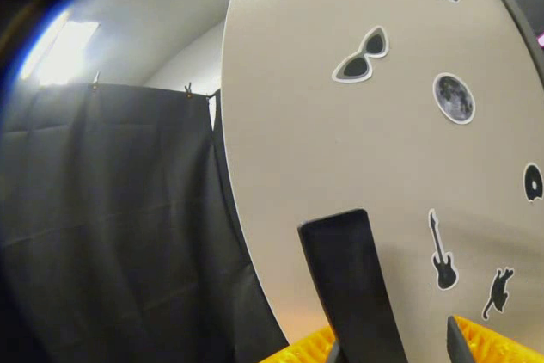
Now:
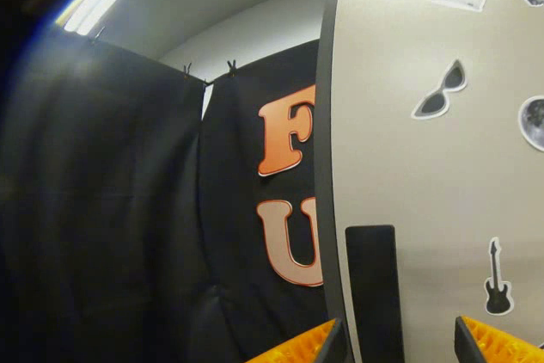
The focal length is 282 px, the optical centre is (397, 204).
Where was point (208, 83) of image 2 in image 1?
[210, 96]
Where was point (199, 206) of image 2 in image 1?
[220, 207]
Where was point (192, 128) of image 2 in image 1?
[206, 138]
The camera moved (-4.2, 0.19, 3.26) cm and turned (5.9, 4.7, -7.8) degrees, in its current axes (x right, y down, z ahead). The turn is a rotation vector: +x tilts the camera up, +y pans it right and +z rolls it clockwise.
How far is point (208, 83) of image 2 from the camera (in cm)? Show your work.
In image 1: (210, 96)
Lens distortion: too large to triangulate
Estimated depth: about 98.0 cm
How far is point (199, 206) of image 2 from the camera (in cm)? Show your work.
In image 1: (220, 207)
Lens distortion: too large to triangulate
Estimated depth: about 92.5 cm
